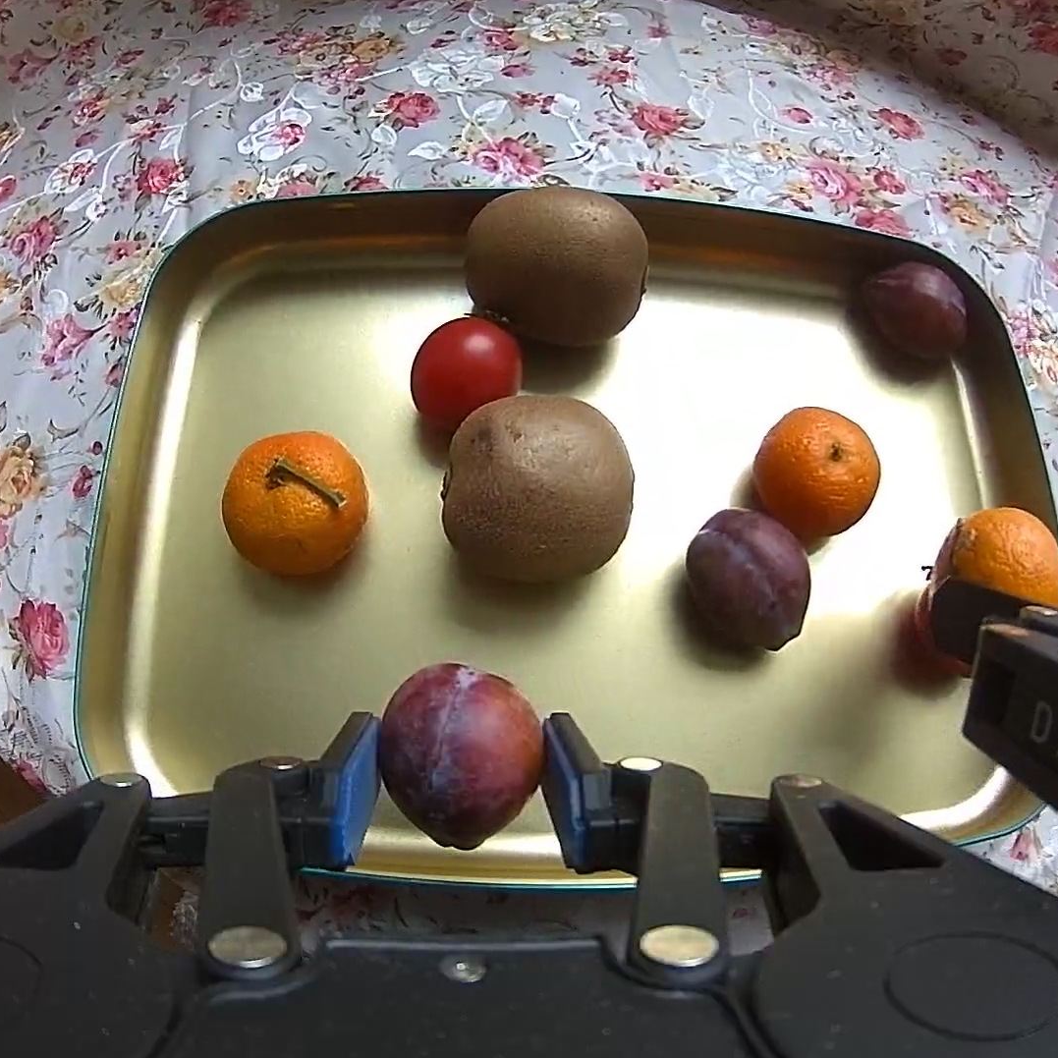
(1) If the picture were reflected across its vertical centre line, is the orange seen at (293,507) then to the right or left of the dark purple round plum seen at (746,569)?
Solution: Right
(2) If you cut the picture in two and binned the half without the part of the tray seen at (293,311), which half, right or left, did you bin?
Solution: Right
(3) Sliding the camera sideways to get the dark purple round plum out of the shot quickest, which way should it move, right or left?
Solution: Left
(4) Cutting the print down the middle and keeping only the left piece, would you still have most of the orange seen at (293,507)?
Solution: Yes
